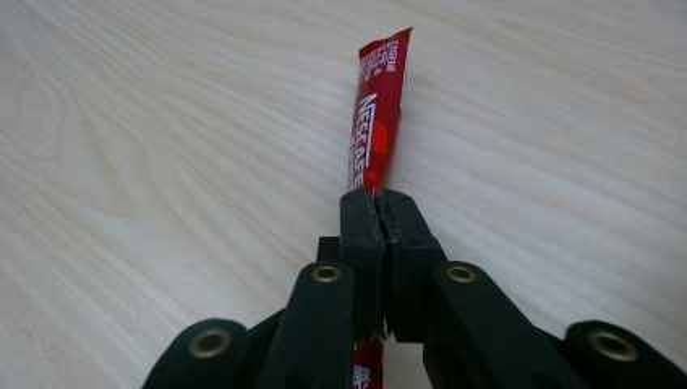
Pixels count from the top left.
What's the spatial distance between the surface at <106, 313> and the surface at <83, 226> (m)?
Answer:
0.044
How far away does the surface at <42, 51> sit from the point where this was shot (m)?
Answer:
0.209
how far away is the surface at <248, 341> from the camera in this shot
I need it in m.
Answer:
0.061
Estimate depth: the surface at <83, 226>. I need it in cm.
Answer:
15.8
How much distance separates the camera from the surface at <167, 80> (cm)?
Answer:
19.0
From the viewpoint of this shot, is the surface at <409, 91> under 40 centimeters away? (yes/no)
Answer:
Yes.
